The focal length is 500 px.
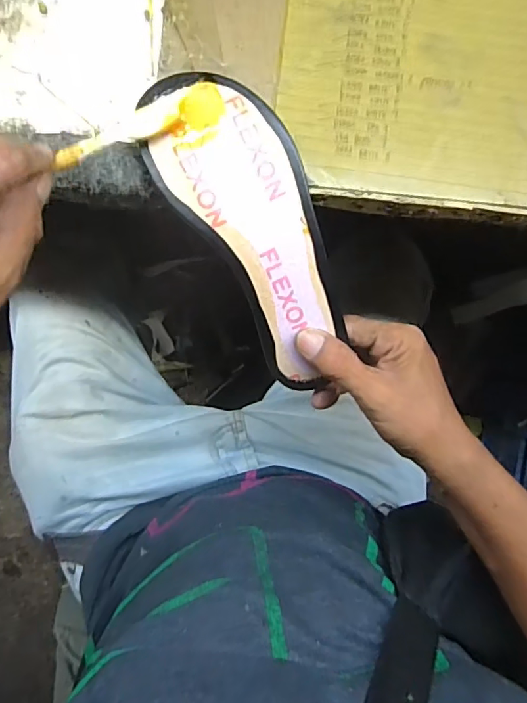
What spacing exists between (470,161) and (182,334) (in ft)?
2.614

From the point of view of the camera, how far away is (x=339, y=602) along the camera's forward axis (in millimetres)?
343

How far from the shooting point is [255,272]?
1.089 feet

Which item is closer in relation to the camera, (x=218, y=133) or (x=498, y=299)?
(x=218, y=133)

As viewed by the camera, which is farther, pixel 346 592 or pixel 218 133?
pixel 346 592

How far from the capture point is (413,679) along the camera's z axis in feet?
0.921

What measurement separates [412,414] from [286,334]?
0.103 meters

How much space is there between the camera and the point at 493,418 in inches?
39.02

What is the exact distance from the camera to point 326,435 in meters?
0.532

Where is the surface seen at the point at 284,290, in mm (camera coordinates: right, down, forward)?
(14, -41, 342)

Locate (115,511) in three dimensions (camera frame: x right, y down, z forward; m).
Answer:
(-0.146, 0.158, 0.498)

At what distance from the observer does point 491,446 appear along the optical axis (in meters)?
1.002

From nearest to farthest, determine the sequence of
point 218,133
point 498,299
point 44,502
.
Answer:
1. point 218,133
2. point 44,502
3. point 498,299

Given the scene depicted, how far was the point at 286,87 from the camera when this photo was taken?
33.2 cm

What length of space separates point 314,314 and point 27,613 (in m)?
1.106

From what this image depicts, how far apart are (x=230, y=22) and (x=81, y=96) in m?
0.110

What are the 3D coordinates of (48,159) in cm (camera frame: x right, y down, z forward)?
(-12.0, -10.7, 28.3)

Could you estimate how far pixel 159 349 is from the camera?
3.442 ft

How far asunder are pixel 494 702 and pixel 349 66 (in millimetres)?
395

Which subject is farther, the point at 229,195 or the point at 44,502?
the point at 44,502

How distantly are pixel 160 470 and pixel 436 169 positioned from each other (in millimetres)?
365

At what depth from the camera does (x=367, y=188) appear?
1.078 ft

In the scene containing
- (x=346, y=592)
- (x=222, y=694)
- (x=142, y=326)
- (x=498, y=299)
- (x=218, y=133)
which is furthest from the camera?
(x=142, y=326)
